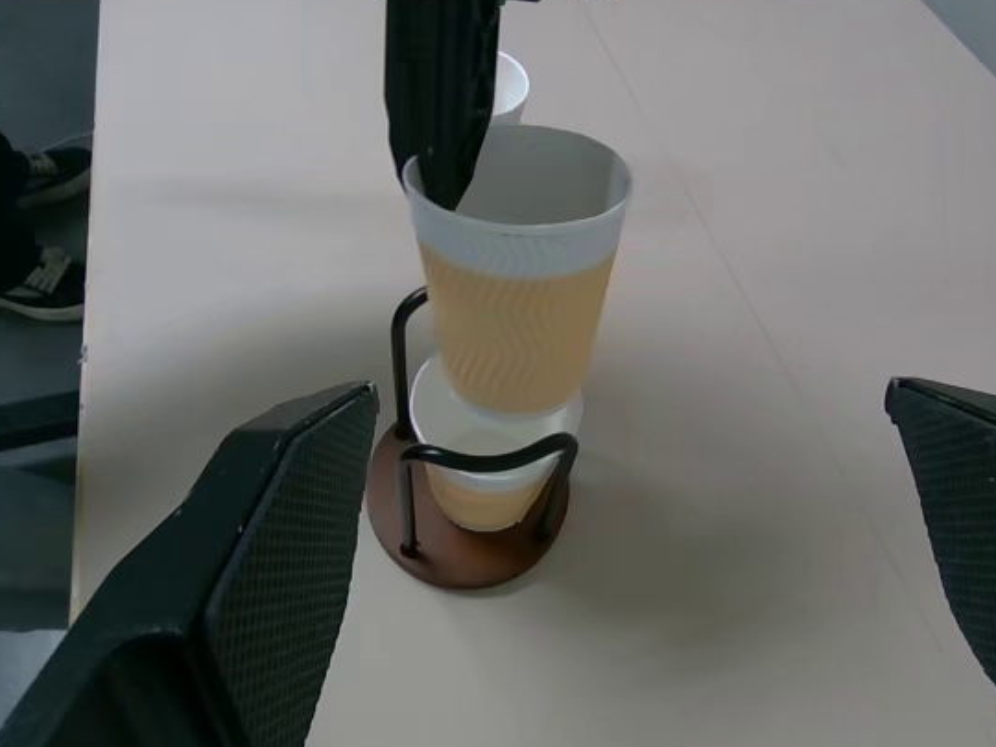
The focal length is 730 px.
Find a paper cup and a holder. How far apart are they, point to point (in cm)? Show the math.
Paper cup: at (519, 262), depth ≈ 21.2 cm
Holder: at (458, 557), depth ≈ 34.7 cm
Difference across the image ≈ 13.3 cm
Depth difference = 34.7 − 21.2 = 13.5 cm
Straight-line distance = √(difference across the image² + depth difference²) = √(13.3² + 13.5²) = 19.0 cm
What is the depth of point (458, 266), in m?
0.22
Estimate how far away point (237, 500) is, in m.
0.07
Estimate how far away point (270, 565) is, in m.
0.07
